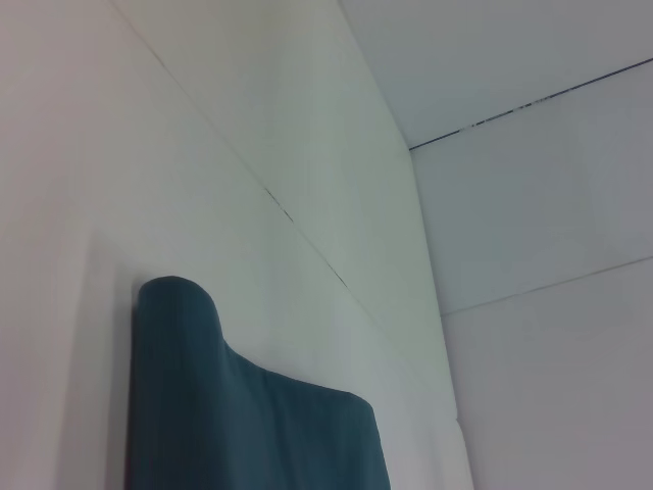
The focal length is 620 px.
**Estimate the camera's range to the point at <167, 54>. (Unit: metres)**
0.41

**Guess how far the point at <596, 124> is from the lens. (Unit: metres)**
1.12

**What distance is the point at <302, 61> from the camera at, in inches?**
28

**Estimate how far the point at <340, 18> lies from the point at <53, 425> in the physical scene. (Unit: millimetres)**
887

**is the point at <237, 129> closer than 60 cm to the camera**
Yes.

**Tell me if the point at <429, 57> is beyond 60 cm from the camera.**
Yes.

